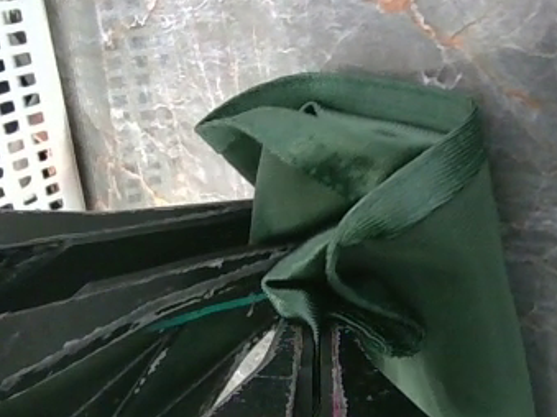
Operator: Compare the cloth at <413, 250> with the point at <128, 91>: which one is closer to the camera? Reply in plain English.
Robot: Of the cloth at <413, 250> and the point at <128, 91>, the one in front from the camera's view is the cloth at <413, 250>.
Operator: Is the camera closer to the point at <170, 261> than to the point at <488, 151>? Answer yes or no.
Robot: No
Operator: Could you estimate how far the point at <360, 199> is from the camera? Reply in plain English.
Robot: From the lens, the point at <360, 199> is about 12 cm away.
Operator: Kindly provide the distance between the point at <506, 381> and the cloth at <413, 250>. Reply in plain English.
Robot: distance from the point at <506, 381> to the cloth at <413, 250> is roughly 3 cm
